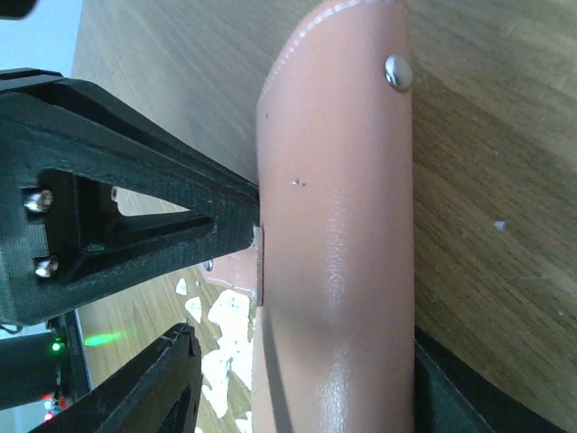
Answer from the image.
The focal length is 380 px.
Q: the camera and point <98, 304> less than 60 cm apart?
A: yes
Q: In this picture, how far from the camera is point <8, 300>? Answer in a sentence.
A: Looking through the camera, point <8, 300> is about 10.8 cm away.
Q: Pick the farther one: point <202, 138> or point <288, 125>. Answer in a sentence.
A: Looking at point <202, 138> and point <288, 125>, the one further back is point <202, 138>.
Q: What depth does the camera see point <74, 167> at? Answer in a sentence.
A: Relative to the camera, point <74, 167> sits at a depth of 9.9 cm.
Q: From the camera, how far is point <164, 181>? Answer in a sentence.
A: The estimated depth of point <164, 181> from the camera is 10.7 cm.
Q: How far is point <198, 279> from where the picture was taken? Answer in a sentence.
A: The camera sees point <198, 279> at a depth of 18.5 cm.
